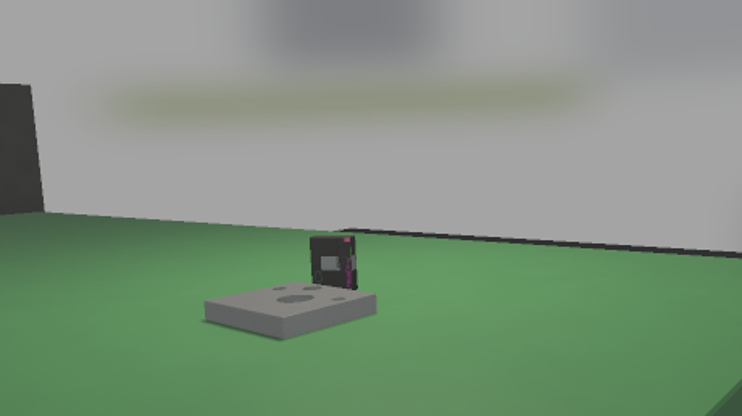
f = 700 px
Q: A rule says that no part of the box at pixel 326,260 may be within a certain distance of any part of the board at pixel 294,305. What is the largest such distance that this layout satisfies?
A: Approximately 32 millimeters.
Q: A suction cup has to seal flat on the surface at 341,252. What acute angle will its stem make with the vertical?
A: Approximately 90 deg.
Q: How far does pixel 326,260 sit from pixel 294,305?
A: Approximately 137 millimeters.
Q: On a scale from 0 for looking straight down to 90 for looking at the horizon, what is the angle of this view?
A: Approximately 85 deg.
